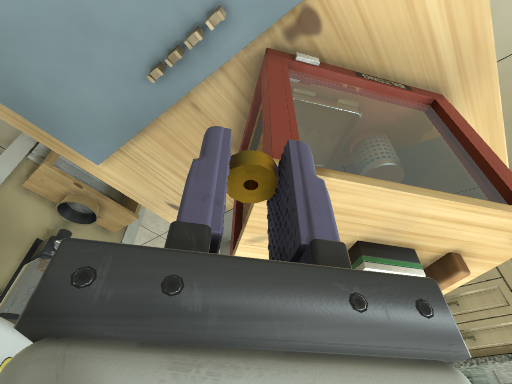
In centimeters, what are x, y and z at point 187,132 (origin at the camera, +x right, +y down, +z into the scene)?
(-10.6, -9.2, 43.4)

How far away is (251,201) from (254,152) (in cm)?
2.4

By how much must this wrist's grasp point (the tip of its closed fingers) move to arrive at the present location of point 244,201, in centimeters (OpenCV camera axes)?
(-0.3, 1.6, 0.1)

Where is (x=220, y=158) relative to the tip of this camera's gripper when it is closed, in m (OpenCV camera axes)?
(-0.011, 0.000, -0.030)

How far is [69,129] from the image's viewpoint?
420mm

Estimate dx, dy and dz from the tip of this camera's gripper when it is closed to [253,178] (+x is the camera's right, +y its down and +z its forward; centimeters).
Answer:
(0.1, 0.6, -1.0)

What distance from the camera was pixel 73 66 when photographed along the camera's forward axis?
35.0cm

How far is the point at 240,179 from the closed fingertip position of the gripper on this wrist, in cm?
1.3

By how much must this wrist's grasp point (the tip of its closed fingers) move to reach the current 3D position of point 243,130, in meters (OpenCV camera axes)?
(-0.017, -0.082, 0.300)

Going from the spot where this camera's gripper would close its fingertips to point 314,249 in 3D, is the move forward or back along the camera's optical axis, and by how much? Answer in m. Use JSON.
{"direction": "back", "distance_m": 0.049}

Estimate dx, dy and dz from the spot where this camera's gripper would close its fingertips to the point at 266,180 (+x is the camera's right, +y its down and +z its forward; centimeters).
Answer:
(0.7, 0.7, -0.9)

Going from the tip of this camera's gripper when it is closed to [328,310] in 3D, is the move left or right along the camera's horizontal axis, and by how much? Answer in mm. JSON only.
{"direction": "right", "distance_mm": 19}

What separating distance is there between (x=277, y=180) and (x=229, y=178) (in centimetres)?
2.1

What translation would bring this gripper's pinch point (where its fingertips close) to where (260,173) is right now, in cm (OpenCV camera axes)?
(0.4, 0.4, -1.2)

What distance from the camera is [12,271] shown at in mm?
1155

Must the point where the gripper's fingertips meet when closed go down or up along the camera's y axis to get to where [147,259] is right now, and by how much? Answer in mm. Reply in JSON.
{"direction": "down", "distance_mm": 27}

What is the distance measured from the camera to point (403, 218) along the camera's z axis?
224 mm

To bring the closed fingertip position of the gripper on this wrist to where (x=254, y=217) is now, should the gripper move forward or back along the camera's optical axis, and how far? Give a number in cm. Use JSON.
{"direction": "forward", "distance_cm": 9.3}

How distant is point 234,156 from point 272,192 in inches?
0.93

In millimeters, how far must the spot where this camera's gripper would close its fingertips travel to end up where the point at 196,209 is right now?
53
